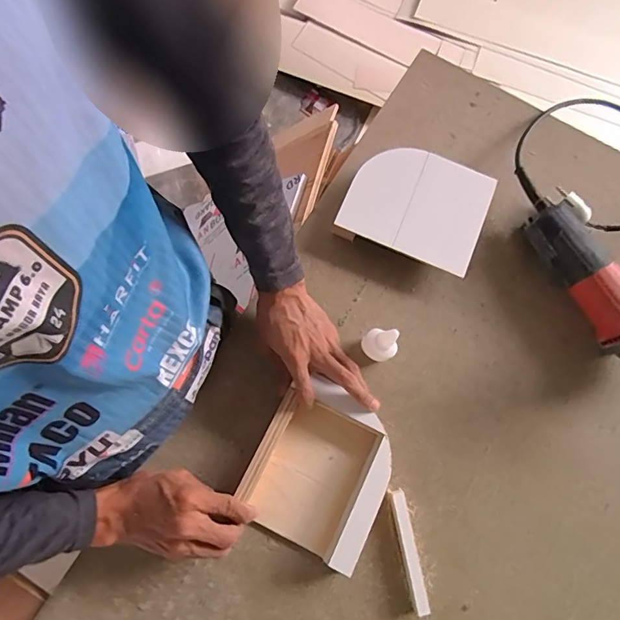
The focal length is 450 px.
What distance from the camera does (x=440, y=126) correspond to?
2.158 ft

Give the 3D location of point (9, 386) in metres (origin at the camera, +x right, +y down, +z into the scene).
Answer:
(-0.209, 0.053, 0.312)

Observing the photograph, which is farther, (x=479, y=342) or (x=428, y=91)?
(x=428, y=91)

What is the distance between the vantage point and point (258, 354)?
562 millimetres

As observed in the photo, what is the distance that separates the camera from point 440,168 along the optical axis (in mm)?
600

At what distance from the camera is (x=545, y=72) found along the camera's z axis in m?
1.485

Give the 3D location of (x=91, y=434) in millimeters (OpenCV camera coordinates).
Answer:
(-193, 111, 397)

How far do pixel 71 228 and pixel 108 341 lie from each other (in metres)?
0.111

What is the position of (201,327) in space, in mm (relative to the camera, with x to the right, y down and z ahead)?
(-108, 18, 447)

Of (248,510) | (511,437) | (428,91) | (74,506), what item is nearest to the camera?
(74,506)

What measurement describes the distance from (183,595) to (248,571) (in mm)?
74

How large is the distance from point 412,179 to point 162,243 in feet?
1.144

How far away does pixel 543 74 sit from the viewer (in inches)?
58.75

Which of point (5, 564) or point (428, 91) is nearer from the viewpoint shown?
point (5, 564)

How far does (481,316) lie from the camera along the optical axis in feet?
1.906

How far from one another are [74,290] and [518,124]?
620 millimetres

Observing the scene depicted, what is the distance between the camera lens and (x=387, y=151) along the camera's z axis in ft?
2.003

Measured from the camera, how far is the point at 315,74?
5.138 feet

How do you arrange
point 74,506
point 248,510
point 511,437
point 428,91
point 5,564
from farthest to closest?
point 428,91, point 511,437, point 248,510, point 74,506, point 5,564

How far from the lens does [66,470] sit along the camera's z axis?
1.316 ft

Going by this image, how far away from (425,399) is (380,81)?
131.8 centimetres

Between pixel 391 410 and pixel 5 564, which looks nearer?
pixel 5 564

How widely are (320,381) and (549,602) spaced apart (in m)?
0.354
